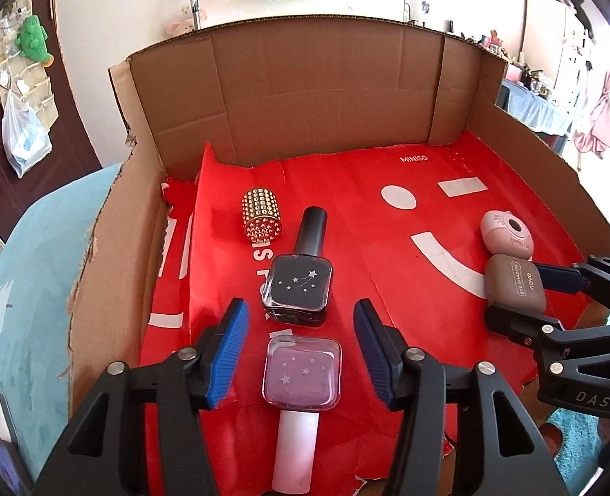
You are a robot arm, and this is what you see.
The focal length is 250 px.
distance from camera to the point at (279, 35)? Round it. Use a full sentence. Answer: In this image, the depth of the point at (279, 35) is roughly 14 centimeters.
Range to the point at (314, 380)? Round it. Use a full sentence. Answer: The range from the camera to the point at (314, 380) is 10 centimeters.
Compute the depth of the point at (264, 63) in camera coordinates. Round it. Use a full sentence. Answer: From the lens, the point at (264, 63) is about 16 centimeters away.
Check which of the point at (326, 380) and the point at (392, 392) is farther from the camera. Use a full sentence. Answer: Between the point at (326, 380) and the point at (392, 392), the object deeper in the scene is the point at (326, 380).
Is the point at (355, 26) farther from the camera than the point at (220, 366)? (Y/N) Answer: Y
